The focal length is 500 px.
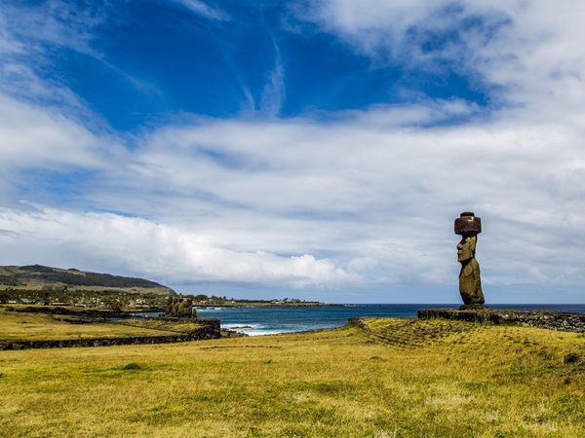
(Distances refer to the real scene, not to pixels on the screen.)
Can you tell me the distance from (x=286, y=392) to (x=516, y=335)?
14281 millimetres

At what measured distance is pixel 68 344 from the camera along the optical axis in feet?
135

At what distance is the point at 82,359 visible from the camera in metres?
30.0

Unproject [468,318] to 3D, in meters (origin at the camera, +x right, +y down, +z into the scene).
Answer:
(12.17, 6.91, 34.44)

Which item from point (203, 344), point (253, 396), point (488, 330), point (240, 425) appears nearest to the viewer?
point (240, 425)

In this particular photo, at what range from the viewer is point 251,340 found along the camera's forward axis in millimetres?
46000

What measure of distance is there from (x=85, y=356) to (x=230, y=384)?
1684 centimetres

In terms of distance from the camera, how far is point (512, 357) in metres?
21.4

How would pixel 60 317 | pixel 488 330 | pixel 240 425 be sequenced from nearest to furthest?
1. pixel 240 425
2. pixel 488 330
3. pixel 60 317

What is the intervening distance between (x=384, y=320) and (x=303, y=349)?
645 inches

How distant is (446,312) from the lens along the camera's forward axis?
38031 mm

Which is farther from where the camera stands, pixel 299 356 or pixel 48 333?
pixel 48 333

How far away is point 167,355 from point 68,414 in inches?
700

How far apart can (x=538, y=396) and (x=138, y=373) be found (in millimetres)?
16639

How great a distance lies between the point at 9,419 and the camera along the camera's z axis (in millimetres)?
13875

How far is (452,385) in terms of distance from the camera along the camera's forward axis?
1753 cm

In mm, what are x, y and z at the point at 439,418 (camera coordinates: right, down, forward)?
(3869, 5257, 13125)

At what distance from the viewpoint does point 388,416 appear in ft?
44.9

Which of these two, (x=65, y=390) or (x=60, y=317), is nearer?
(x=65, y=390)

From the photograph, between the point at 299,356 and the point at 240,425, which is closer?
the point at 240,425

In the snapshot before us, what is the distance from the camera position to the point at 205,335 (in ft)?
187

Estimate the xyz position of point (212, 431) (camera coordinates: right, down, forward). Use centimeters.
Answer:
(-203, 538, 1256)

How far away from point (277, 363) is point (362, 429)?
14080mm
